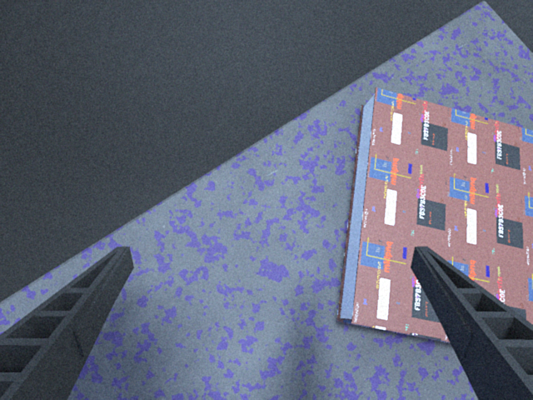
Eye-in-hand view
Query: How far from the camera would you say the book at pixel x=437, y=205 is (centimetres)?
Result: 25.1cm
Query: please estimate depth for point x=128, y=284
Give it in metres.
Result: 0.226m
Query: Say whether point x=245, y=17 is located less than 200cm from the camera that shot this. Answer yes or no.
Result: yes
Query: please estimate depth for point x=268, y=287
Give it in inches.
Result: 9.5in
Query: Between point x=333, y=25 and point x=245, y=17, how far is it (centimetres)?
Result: 33.7cm
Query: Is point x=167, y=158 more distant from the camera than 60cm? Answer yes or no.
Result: yes
